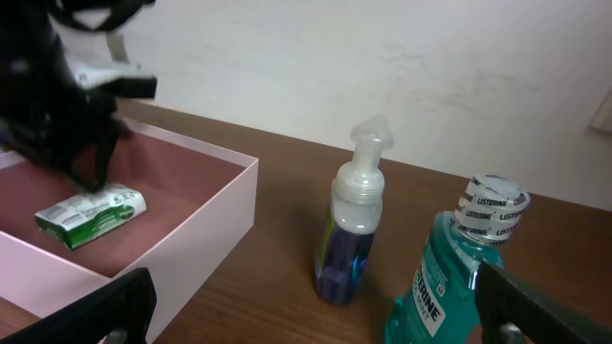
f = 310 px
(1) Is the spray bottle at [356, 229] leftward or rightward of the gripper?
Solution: right
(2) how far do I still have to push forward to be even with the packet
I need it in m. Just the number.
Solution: 0.191
